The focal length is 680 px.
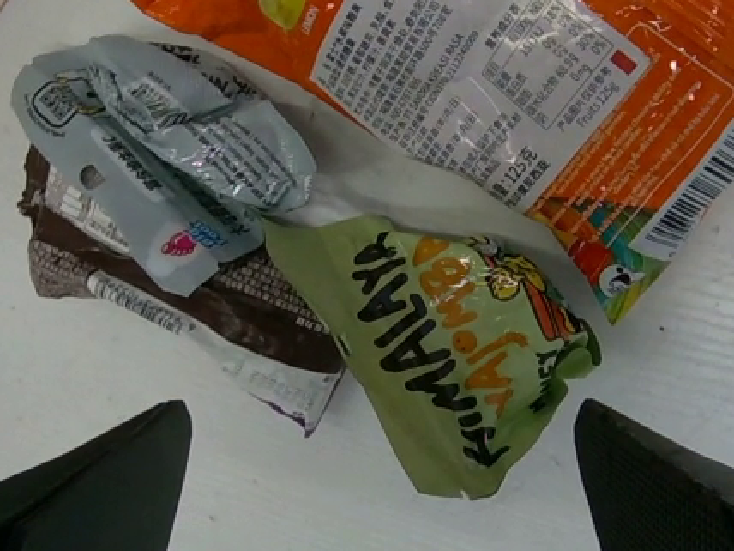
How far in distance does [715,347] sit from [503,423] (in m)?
0.072

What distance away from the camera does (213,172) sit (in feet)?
0.597

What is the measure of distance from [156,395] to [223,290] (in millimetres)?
78

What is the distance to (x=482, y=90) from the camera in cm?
14.7

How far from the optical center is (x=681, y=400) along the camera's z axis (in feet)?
0.622

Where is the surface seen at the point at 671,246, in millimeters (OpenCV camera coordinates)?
(68, -6, 149)

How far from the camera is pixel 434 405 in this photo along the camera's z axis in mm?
156

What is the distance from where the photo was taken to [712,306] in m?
0.180

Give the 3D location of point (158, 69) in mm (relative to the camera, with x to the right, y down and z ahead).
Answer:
(-54, -53, 179)

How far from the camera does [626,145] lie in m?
0.138

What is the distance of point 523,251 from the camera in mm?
191

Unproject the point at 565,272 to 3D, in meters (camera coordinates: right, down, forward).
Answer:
(0.056, -0.001, 0.189)

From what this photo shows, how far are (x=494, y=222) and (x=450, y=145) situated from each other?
4.3 centimetres

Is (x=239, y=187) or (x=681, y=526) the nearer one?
(x=681, y=526)

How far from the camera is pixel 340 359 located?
0.658 ft

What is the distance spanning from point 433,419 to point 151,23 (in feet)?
0.469

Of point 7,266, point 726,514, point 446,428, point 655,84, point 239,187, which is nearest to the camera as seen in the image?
point 726,514

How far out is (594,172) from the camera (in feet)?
0.467

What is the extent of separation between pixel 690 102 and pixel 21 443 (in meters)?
0.271

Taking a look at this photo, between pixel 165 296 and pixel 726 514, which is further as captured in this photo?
pixel 165 296

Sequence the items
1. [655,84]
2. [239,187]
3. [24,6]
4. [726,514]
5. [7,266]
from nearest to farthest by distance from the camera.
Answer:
1. [726,514]
2. [655,84]
3. [239,187]
4. [24,6]
5. [7,266]

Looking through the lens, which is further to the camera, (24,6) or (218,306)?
(24,6)

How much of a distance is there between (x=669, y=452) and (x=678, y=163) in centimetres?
6.3
